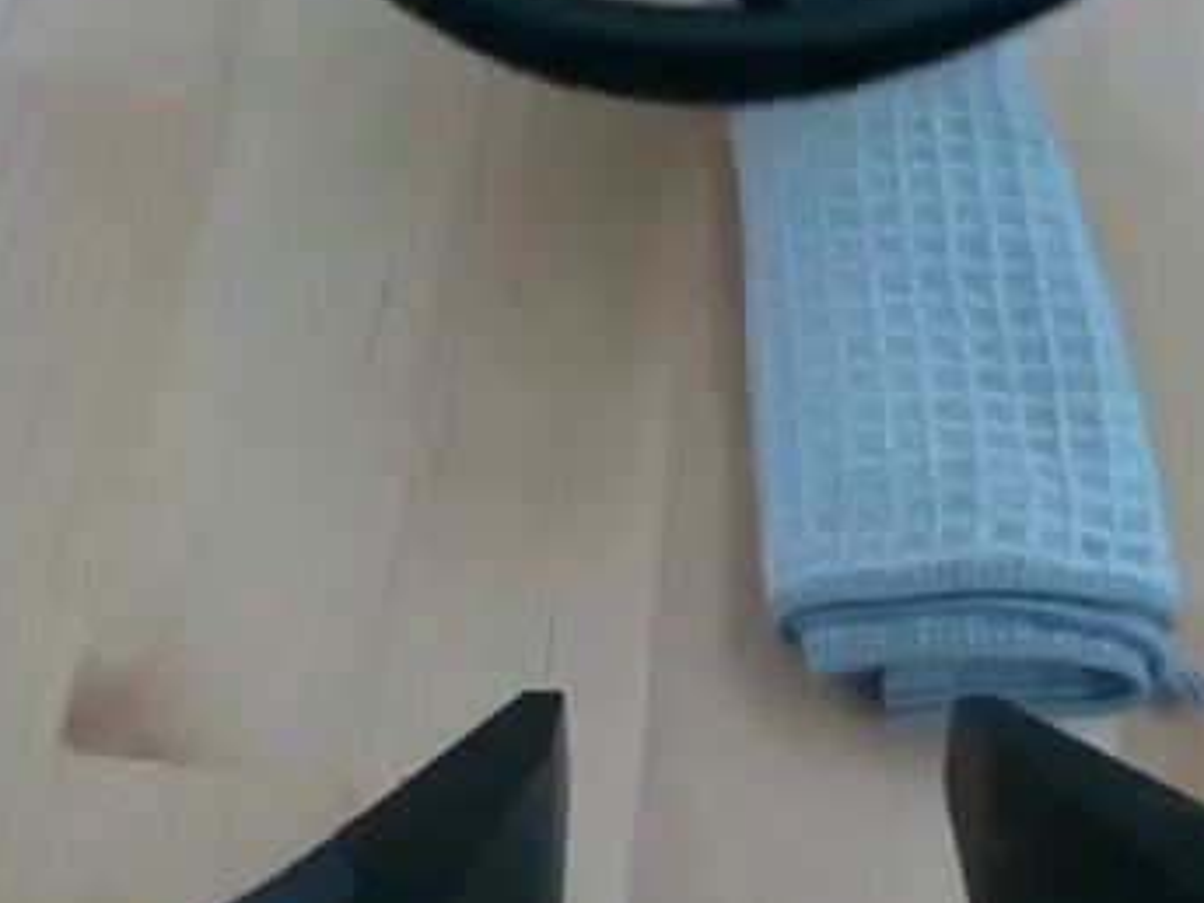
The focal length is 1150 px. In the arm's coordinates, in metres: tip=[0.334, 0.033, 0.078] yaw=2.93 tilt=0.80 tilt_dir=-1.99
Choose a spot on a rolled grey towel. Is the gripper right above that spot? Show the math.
Rolled grey towel: pixel (950, 400)
Where the gripper would land: (586, 899)
Gap right in the picture: about 0.053 m
Gap up in the picture: about 0.077 m
Picture right, in the arm's axes = (cos(yaw), sin(yaw)) = (cos(2.93), sin(2.93)) = (-0.978, 0.210)
Picture up, in the arm's axes = (-sin(yaw), cos(yaw)) = (-0.210, -0.978)
Move = gap right * picture right + gap up * picture up = 0.053 * (-0.978, 0.210) + 0.077 * (-0.210, -0.978) = (-0.068, -0.064) m
New position = tip + move = (0.334, 0.033) + (-0.068, -0.064) = (0.266, -0.031) m
Length of the move = sqrt((-0.068)^2 + (-0.064)^2) = 0.093 m
Lined up (within 0.02 m)? 0.093 >= 0.02, so no
